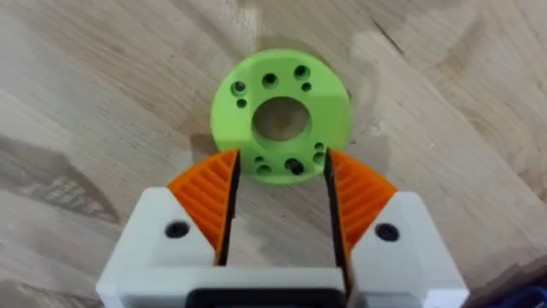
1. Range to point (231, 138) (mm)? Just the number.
197
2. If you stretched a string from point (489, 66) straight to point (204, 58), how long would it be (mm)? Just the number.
183
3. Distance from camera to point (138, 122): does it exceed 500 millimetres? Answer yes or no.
No
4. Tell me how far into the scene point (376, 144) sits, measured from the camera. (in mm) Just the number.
224
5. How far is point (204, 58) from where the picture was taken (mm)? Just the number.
194
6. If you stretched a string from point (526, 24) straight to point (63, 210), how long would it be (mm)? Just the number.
343
